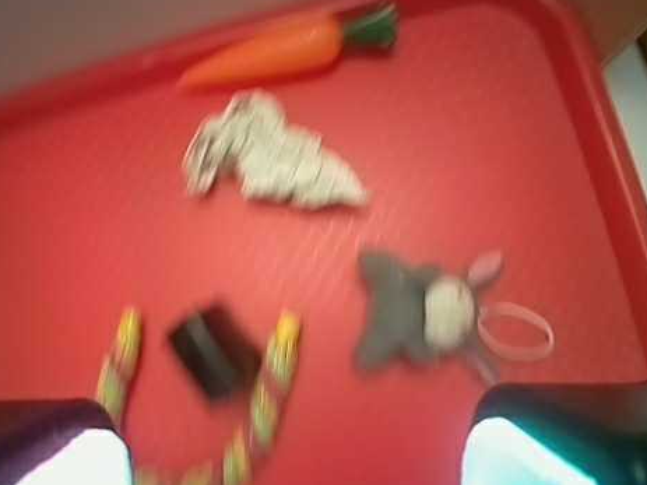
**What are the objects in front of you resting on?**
They are resting on a red tray with a raised rim.

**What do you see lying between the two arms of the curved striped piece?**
A dark block

**Checking: how far is the surface at (97, 260) from my camera right now? Use cm. A rough figure will do.**
26 cm.

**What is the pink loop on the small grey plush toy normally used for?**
Hanging or attaching the toy

**Find the depth of the surface at (443, 153). Use cm. A rough figure will do.**
27 cm.

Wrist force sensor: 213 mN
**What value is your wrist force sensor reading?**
My wrist force sensor is reading 213 mN.

**The carrot @ (280, 52) is how far from the camera? Use cm. A rough figure will do.**
27 cm.

**Work out how far the white paper @ (267, 155) is from the camera's viewpoint. Use cm. A rough figure will do.**
26 cm.

